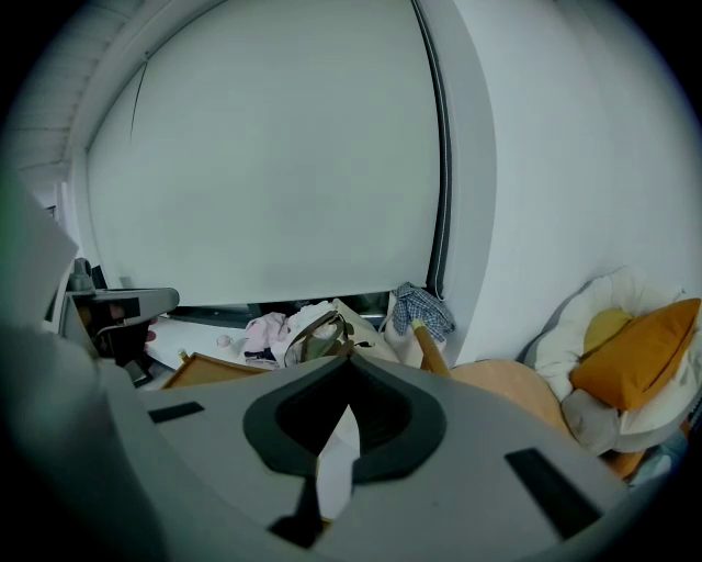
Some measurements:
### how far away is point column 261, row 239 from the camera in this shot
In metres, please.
It's about 0.615 m away.

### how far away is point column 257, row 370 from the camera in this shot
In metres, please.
It's about 0.351 m away.

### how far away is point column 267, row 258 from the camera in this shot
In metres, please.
It's about 0.653 m away.

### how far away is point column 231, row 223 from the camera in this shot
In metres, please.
It's about 0.575 m away.

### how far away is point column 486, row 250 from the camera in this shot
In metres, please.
It's about 0.380 m away.

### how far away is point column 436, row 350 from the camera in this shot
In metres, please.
It's about 0.248 m away.

